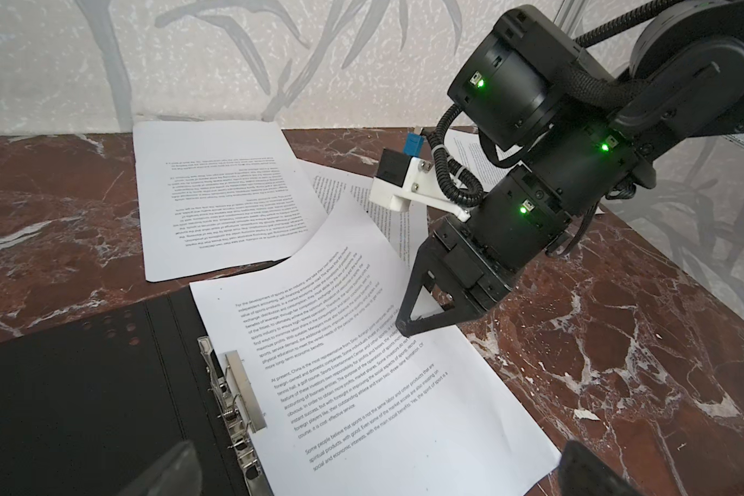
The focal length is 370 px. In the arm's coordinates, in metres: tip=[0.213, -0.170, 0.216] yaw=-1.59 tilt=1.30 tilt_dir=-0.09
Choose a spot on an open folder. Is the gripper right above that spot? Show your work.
Open folder: pixel (27, 410)
Spot straight below the gripper: below the image
Gap right in the image ~ -0.208 m
Gap up in the image ~ 0.093 m
Image right, in the arm's axes = (cos(yaw), sin(yaw)) = (cos(-1.59), sin(-1.59)) = (-0.019, -1.000)
Image up, in the arm's axes = (-sin(yaw), cos(yaw)) = (1.000, -0.019)
Move = gap right * image right + gap up * image up = -0.208 * (-0.019, -1.000) + 0.093 * (1.000, -0.019) = (0.097, 0.206) m
Goal = tip + move = (0.213, -0.170) + (0.097, 0.206) = (0.310, 0.036) m
Length of the move = sqrt(0.097**2 + 0.206**2) = 0.228 m
Lined up (within 0.02 m)? 0.228 >= 0.02, so no
